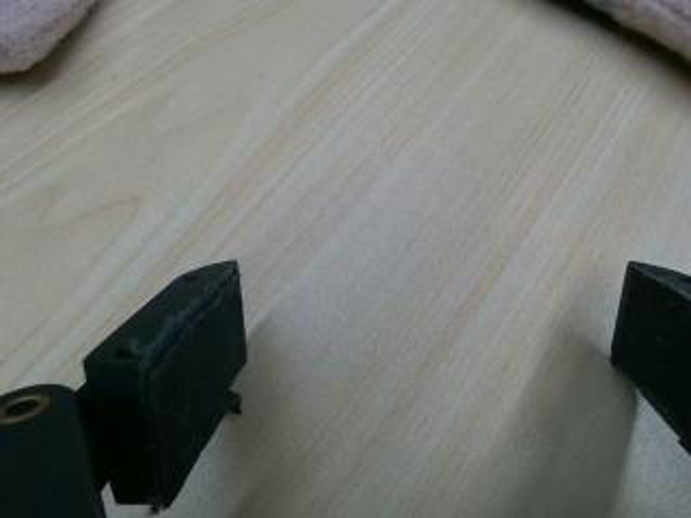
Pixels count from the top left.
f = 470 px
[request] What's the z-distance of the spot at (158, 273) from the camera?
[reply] The camera is 11.7 cm from the spot at (158, 273).
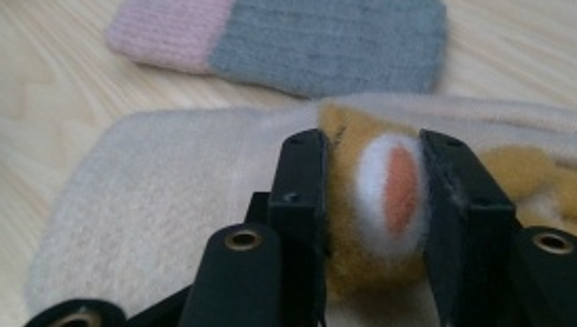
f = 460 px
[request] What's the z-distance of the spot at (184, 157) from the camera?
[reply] The camera is 16.7 cm from the spot at (184, 157).
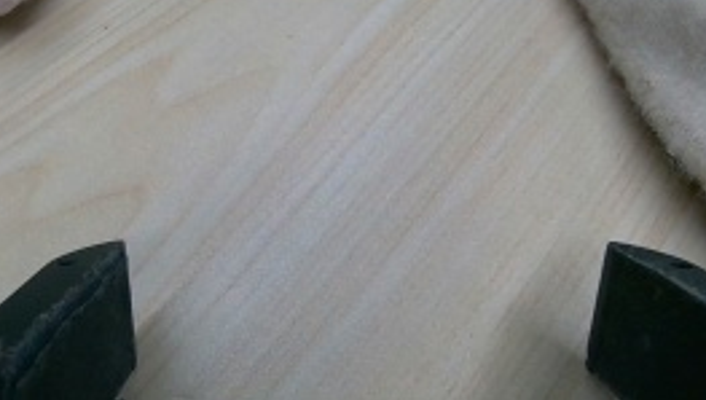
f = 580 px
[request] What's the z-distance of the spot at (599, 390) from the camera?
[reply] The camera is 10.1 cm from the spot at (599, 390).
